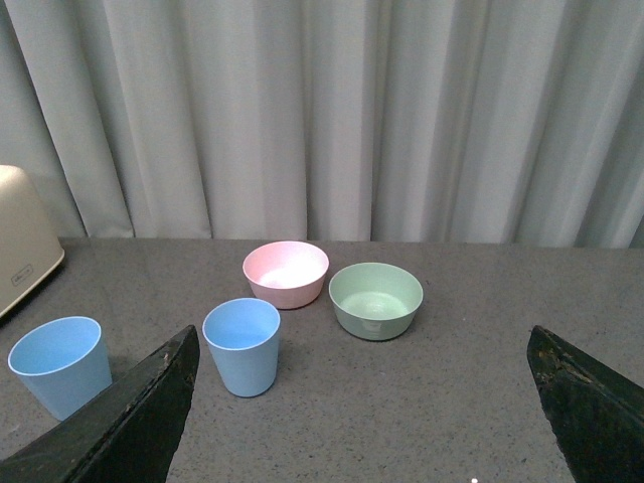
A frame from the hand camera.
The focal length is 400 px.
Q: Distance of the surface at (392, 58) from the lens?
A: ~59.3 centimetres
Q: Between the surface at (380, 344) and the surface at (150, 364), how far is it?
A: ~42.9 centimetres
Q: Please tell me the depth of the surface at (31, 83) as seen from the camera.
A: ~58.3 centimetres
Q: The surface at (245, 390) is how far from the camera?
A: ~40.6 centimetres
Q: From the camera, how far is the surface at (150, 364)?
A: ~8.2 centimetres
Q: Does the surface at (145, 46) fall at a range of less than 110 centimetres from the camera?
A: Yep
